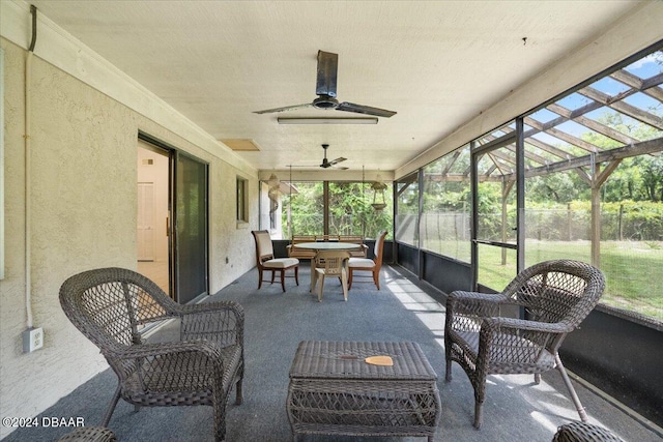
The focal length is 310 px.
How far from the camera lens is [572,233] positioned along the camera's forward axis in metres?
2.41

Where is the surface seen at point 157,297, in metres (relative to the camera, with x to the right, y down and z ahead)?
(-1.03, 0.45, 1.84)

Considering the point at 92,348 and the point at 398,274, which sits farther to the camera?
the point at 398,274

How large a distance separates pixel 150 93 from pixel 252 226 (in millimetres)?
4357

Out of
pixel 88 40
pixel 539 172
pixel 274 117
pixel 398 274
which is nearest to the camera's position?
pixel 88 40

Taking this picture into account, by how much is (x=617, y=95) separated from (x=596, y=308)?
56.6 inches

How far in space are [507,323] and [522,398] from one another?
75 centimetres

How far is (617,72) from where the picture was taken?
2.00 m

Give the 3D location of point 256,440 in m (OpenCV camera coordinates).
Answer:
(-0.38, 1.13, 1.59)

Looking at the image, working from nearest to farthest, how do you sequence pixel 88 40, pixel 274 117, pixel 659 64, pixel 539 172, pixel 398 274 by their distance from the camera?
pixel 659 64 < pixel 88 40 < pixel 539 172 < pixel 274 117 < pixel 398 274

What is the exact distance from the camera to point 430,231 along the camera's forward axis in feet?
17.6

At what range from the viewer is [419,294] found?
15.3 feet

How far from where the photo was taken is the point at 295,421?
4.75ft

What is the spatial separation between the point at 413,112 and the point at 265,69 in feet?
5.82

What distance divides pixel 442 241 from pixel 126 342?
4218 mm

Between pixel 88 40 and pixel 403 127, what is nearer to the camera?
pixel 88 40

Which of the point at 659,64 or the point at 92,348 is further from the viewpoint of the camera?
the point at 92,348

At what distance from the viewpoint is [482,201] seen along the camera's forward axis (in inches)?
143

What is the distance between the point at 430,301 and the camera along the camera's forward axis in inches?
168

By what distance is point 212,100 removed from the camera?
3.18 meters

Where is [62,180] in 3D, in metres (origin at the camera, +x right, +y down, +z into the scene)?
(-1.74, -0.26, 2.02)

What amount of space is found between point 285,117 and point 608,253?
3190 mm

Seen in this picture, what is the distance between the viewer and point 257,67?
97.1 inches
